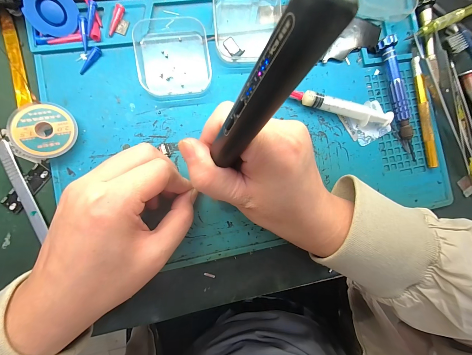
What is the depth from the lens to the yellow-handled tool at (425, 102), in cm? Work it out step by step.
Edge pixels: (414, 48), (433, 167)
Real size parallel to the image plane ≈ 12.5 cm
Apparent size = √((433 − 414)² + (167 − 48)²) = 121 px
Focal length ≈ 210 px
Distance from the camera = focal length × real size ÷ apparent size = 210 × 12.5 ÷ 121 = 21.7 cm
